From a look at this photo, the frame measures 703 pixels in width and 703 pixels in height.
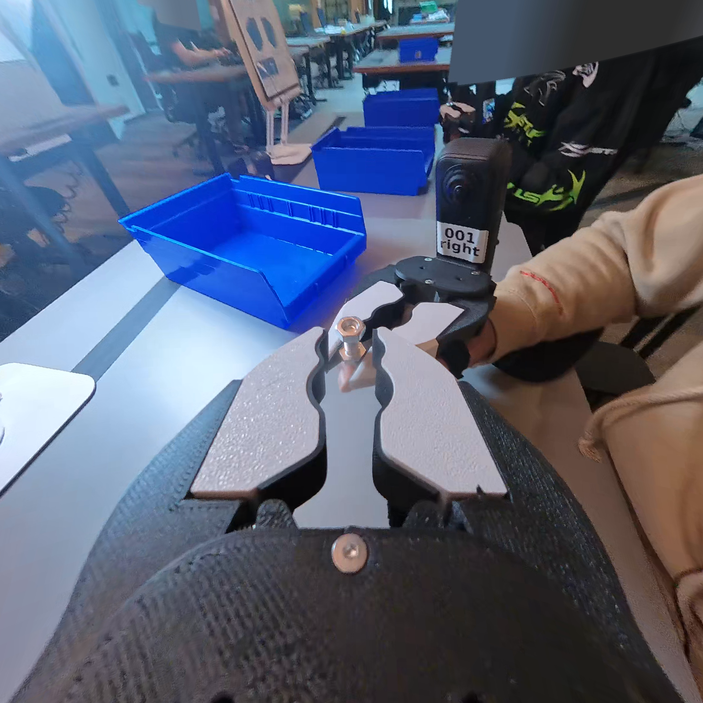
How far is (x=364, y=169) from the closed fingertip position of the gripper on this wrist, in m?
0.73

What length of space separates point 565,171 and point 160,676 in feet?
3.32

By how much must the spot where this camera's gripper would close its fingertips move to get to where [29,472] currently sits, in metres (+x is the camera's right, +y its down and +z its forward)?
(-0.316, 0.127, 0.145)

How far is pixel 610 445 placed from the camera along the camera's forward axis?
25.0 cm

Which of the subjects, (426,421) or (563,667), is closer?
(563,667)

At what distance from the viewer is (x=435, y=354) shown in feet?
0.56

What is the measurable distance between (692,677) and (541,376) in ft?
0.73

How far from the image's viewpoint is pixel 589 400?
417 millimetres

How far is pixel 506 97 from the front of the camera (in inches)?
31.91

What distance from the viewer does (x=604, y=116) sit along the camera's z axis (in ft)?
2.17

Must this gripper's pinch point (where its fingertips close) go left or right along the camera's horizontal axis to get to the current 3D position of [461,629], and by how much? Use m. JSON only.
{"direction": "right", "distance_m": 0.016}

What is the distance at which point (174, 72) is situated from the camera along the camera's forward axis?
258.4 centimetres

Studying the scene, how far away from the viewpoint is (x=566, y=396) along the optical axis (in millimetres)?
316

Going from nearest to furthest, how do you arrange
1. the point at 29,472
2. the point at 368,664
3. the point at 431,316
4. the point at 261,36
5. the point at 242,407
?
the point at 368,664
the point at 242,407
the point at 431,316
the point at 29,472
the point at 261,36

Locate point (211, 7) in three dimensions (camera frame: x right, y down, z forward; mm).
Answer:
(-1611, -3967, 3401)

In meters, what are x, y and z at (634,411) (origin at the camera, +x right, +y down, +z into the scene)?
(0.227, 0.048, 0.237)

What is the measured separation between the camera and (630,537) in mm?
230

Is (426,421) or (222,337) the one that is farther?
(222,337)

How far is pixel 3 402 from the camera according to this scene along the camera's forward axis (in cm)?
34.3

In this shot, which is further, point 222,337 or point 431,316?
point 222,337

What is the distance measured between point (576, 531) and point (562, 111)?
3.392 feet

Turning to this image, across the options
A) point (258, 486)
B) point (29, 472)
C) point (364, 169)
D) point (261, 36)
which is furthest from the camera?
point (261, 36)

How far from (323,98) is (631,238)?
612.8cm

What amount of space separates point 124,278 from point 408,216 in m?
0.58

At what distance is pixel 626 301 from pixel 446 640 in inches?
15.58

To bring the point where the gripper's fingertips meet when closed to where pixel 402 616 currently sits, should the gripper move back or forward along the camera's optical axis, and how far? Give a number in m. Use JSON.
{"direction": "back", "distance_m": 0.101}

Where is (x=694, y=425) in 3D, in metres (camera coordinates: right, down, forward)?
(0.242, 0.052, 0.208)
